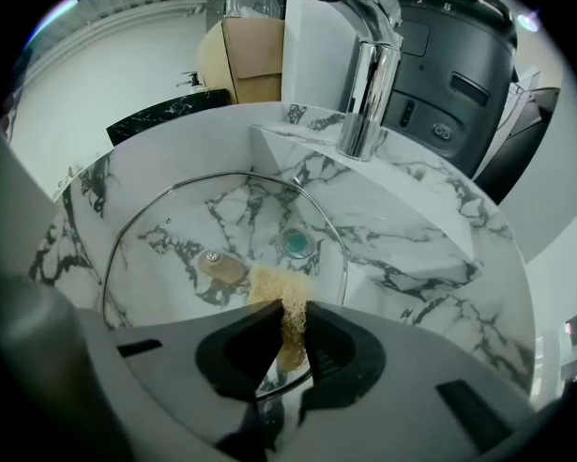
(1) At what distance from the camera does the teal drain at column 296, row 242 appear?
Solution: approx. 227 mm
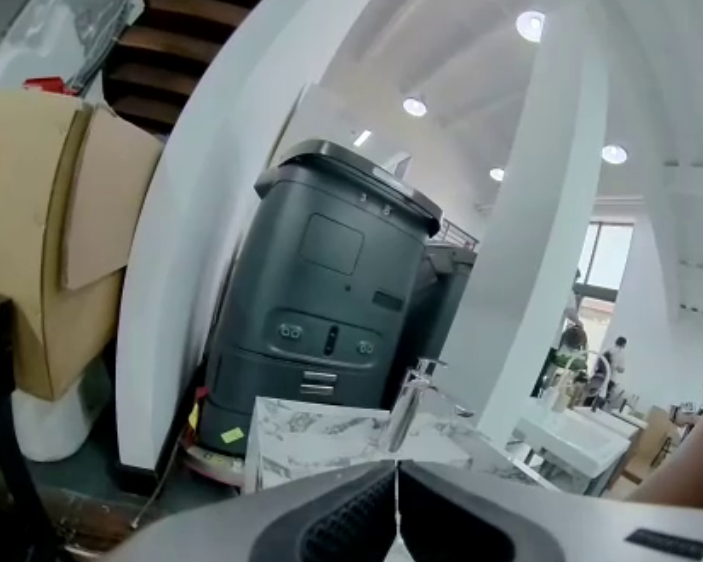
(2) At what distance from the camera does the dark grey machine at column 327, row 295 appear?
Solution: approx. 697 mm
